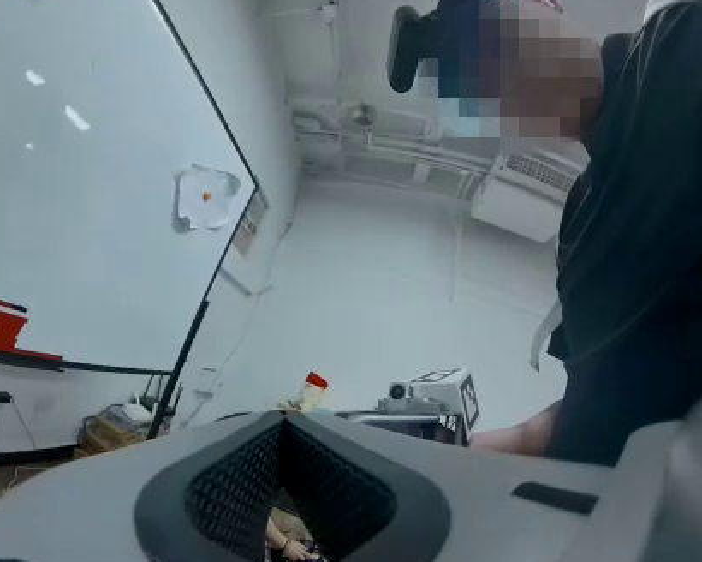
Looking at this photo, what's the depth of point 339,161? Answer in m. 2.676
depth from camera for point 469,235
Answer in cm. 267.2
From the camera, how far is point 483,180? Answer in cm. 235.4
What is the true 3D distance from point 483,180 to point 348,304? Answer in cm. 171.6
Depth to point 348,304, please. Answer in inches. 93.1
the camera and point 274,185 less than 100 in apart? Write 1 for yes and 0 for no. 1
